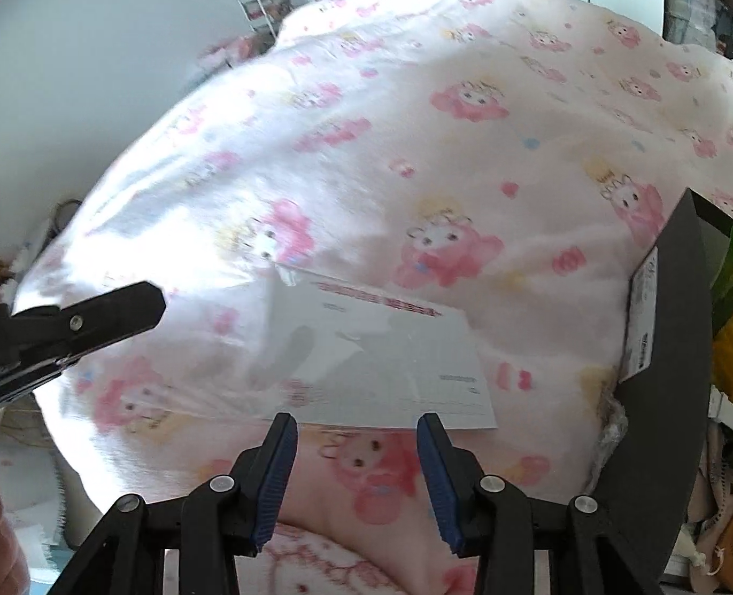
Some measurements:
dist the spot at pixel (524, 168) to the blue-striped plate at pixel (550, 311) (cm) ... not found
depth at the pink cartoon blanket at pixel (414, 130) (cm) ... 32.5
